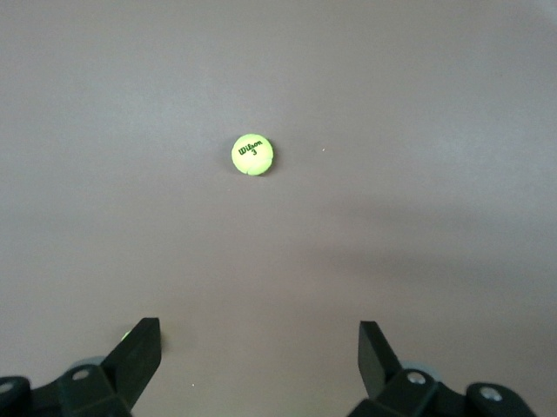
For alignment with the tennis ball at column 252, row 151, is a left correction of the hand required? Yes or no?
yes
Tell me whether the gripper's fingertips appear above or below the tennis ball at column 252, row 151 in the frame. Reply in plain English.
In the frame, the gripper's fingertips are below the tennis ball at column 252, row 151.
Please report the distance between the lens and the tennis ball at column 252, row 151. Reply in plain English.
Maybe 0.541 meters.
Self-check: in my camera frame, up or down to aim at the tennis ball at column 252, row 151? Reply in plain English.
Up, in the camera frame.
